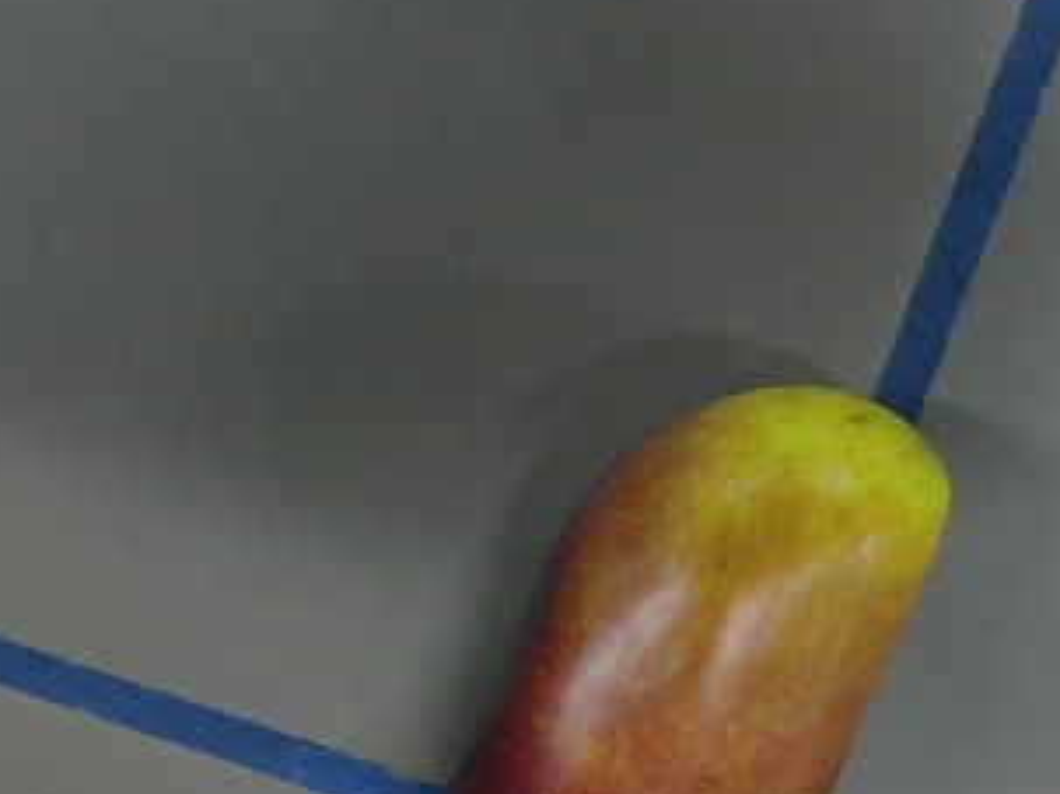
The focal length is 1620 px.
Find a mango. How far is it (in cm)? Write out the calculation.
Position in the image: (736, 575)
Endpoints: (536, 616), (846, 754)
Size in pixels = √((846 − 536)² + (754 − 616)²) = 339 px
Actual size ≈ 5.9 cm
Depth = focal length × actual size / size in pixels = 1620 × 5.9 / 339 = 28.2 cm
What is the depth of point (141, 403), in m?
0.313
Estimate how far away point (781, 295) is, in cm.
30.8
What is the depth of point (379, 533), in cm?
31.7
